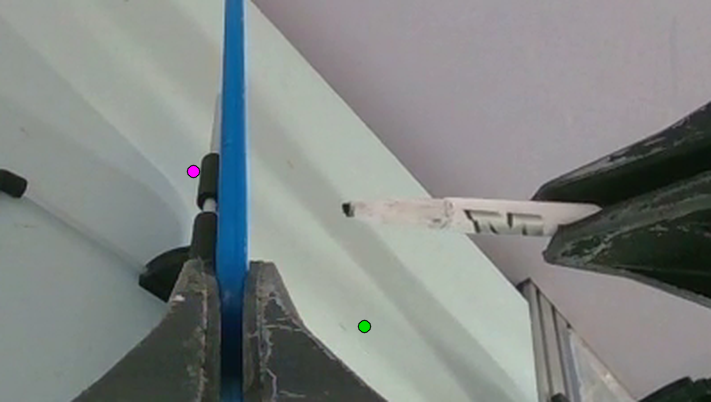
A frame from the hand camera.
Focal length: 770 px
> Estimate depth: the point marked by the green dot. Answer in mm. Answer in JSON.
{"result_mm": 580}
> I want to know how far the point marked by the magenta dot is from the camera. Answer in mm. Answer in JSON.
{"result_mm": 519}
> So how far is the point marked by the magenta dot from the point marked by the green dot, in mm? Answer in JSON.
{"result_mm": 174}
